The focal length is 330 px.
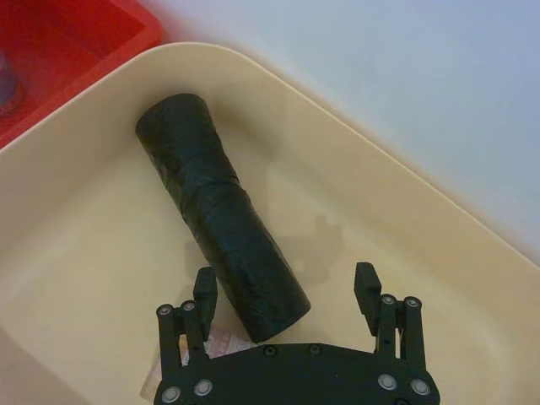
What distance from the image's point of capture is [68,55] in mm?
249

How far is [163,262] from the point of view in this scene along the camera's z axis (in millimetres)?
221

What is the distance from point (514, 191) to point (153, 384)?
23.7cm

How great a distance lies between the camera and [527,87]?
141 mm

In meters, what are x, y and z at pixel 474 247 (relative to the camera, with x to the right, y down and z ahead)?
(0.129, 0.029, 0.209)

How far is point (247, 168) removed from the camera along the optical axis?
24.9cm

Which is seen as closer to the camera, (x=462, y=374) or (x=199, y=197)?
(x=199, y=197)

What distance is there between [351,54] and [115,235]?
0.605 ft

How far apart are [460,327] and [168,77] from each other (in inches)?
10.58

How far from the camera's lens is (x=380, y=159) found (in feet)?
0.662

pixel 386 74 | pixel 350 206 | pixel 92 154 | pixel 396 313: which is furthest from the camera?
pixel 350 206

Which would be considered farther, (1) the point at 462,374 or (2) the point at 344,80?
(1) the point at 462,374

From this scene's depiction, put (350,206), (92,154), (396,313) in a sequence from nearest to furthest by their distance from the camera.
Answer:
(396,313) < (92,154) < (350,206)

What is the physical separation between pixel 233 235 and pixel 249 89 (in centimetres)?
9.4

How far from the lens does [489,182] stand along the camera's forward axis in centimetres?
18.6

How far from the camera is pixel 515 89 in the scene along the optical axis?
0.475 feet

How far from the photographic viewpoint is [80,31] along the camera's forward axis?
0.793 ft

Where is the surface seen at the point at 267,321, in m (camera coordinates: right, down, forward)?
(-0.003, 0.067, 0.186)

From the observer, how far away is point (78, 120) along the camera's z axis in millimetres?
177

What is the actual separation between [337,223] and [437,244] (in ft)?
0.229

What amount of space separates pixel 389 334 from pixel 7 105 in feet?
0.895

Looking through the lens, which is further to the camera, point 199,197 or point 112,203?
point 112,203

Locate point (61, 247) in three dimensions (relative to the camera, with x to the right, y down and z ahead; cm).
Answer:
(-13.4, 2.9, 20.9)
